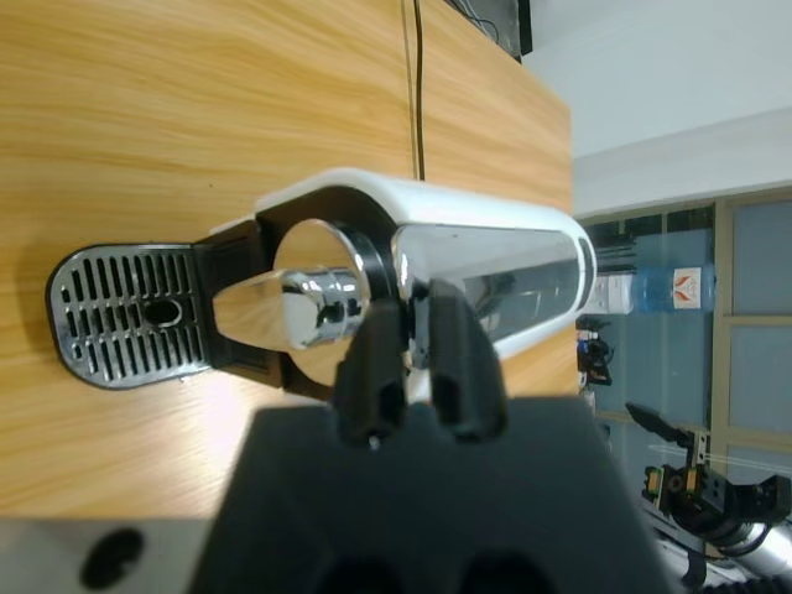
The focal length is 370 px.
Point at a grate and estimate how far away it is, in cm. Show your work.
Position in the image: (125, 306)
Edges: (115, 247), (137, 386)
Size in the image = √((137 − 115)² + (386 − 247)²) = 141 px
Physical size ≈ 8.1 cm
Depth = focal length × physical size ÷ size in the image = 370 × 8.1 ÷ 141 = 21.3 cm
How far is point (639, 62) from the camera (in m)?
1.834
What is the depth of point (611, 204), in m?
2.038
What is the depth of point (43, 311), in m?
0.202
